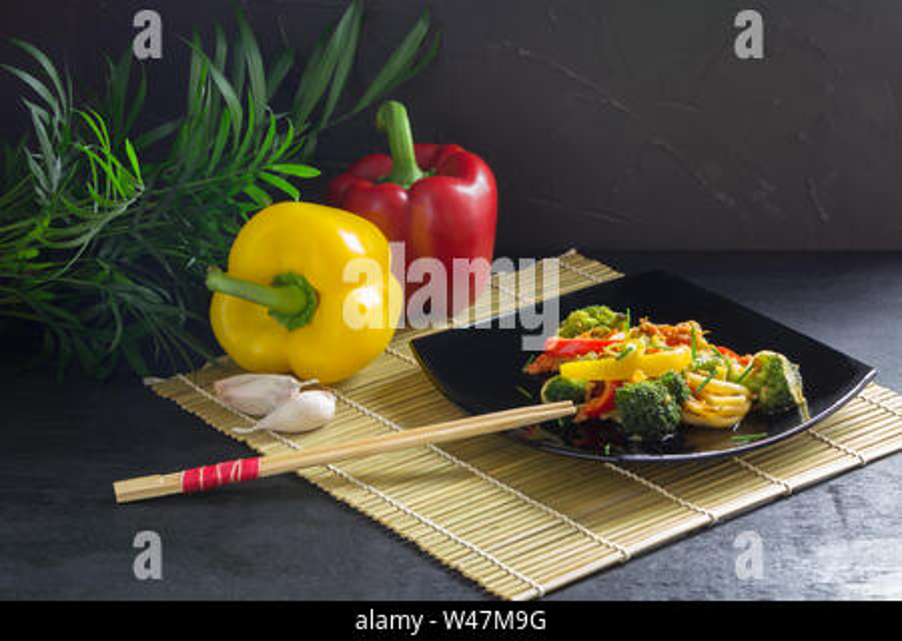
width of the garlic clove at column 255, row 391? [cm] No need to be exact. 2
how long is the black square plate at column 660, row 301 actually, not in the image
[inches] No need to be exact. 9
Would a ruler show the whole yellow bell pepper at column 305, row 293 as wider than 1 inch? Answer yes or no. yes
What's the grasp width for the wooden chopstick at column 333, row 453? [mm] 7
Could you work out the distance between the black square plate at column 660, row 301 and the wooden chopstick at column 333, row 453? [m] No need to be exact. 0.22
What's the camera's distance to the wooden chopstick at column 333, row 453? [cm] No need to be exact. 88
